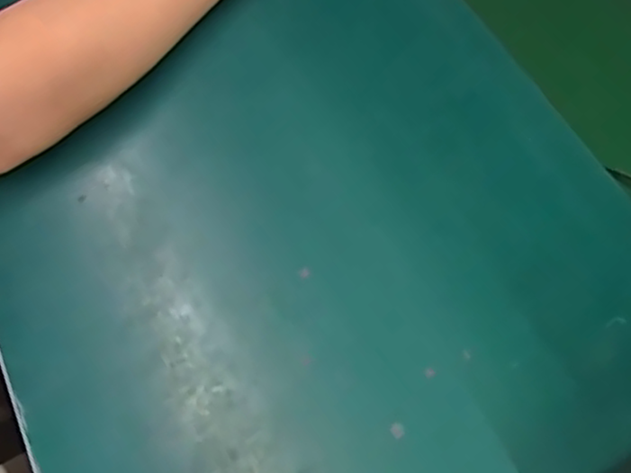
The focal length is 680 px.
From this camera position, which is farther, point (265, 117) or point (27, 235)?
point (265, 117)

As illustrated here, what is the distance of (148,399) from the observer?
405mm

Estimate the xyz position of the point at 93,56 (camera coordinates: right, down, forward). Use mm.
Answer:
(-150, -122, 436)

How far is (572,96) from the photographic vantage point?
592 mm

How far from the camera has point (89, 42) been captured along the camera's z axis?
43.3 cm

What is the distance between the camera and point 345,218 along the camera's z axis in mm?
472

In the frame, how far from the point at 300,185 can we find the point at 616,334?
8.83 inches

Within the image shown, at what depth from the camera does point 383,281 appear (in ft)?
1.507

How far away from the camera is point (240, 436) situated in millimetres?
406

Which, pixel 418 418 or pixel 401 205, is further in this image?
pixel 401 205

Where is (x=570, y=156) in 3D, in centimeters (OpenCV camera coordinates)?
(18.1, -5.9, 50.8)

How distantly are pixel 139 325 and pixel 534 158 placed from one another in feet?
0.982

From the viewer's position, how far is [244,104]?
19.51 inches

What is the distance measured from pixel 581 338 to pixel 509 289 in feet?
0.171

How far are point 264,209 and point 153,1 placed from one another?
0.574 ft

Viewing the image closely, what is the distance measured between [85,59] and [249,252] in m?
0.169

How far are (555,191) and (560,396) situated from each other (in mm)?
139

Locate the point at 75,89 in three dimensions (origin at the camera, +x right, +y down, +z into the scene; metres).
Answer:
(-0.160, -0.098, 0.431)

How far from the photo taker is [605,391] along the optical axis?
453mm

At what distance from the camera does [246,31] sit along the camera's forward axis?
20.35 inches

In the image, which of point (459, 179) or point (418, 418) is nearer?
point (418, 418)
